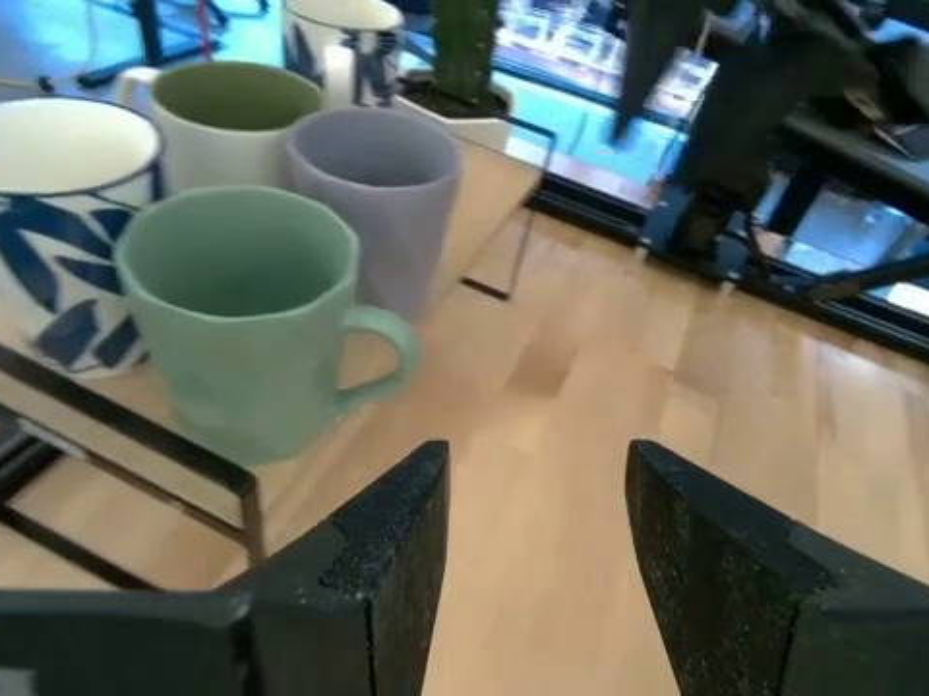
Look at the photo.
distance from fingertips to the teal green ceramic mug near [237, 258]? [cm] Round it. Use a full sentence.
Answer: The separation between the fingertips and the teal green ceramic mug near [237, 258] measures 21 centimetres.
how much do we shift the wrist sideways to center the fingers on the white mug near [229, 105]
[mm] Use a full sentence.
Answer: Laterally, the white mug near [229, 105] lies away from the gripper tips by 160 millimetres to the left.
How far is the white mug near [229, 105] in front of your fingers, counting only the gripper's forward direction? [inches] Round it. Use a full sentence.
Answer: The approach-axis offset between the TCP and the white mug near [229, 105] is 12 inches.
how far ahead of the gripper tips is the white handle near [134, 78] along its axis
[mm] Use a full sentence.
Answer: The approach-axis offset between the TCP and the white handle near [134, 78] is 289 millimetres.
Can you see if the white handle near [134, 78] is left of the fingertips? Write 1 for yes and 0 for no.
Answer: 1
